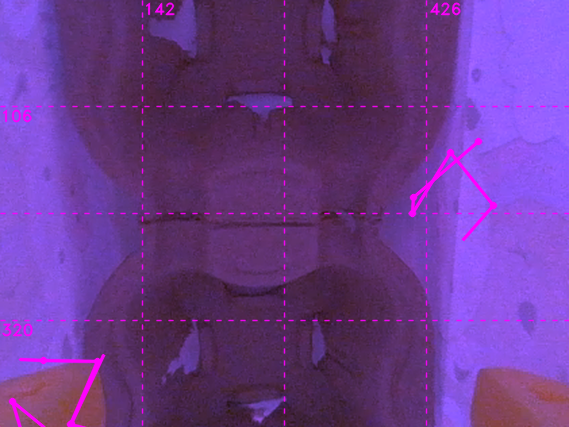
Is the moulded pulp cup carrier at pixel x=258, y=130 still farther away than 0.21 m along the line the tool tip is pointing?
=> no
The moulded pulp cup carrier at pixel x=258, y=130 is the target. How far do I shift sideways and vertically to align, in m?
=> left 0.010, then up 0.018
